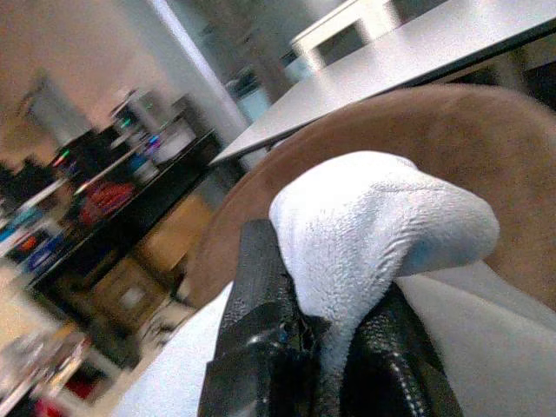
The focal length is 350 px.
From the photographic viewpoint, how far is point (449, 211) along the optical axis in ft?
0.205

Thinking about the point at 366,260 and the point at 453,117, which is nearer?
the point at 366,260

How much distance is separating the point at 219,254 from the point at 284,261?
2.717 ft

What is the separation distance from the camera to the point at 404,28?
1.173 metres

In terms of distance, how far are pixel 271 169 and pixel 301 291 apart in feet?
2.724

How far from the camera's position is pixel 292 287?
0.068 meters

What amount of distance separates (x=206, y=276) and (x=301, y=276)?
2.777ft

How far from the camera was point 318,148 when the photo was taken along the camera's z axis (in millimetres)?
814

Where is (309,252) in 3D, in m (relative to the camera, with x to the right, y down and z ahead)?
(0.006, 0.009, 0.064)

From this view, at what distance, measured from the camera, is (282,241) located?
0.239 feet

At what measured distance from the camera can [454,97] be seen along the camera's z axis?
592mm

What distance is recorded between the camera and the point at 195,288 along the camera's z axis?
88.3 cm

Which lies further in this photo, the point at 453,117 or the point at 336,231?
the point at 453,117

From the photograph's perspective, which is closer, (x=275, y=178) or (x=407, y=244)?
(x=407, y=244)

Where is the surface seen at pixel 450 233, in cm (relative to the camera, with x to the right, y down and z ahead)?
(3.0, 0.5, 6.2)

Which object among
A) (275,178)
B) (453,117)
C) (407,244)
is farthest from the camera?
(275,178)

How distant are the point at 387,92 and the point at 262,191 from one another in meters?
0.381

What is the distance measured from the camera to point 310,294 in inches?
2.49

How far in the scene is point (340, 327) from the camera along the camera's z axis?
0.060 meters

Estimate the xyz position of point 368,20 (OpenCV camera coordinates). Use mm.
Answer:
(341, -694, 1323)

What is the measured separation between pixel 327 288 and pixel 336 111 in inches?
31.32

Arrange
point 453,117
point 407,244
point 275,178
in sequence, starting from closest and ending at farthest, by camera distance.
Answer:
point 407,244 → point 453,117 → point 275,178
